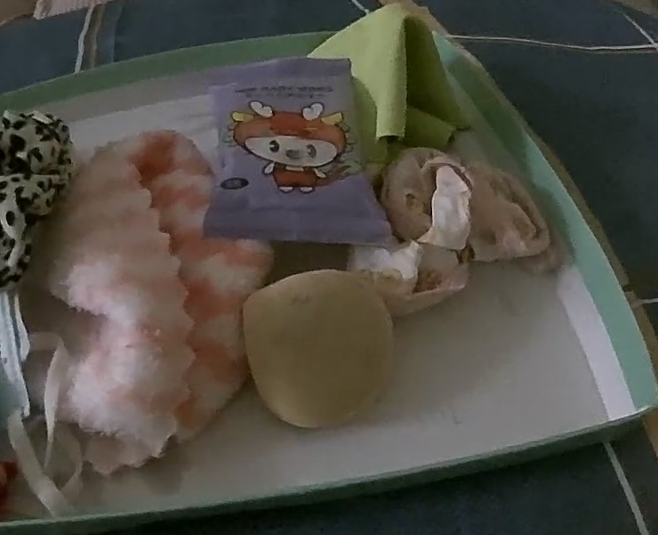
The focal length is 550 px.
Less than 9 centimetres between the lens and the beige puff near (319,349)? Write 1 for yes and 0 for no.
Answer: 0
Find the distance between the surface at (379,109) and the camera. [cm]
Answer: 21 centimetres.
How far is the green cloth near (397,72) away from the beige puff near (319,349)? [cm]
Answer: 12 centimetres.
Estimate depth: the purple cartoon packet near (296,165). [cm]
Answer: 19 centimetres.
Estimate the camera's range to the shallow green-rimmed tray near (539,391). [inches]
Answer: 8 inches.
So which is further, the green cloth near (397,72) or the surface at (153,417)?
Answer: The green cloth near (397,72).
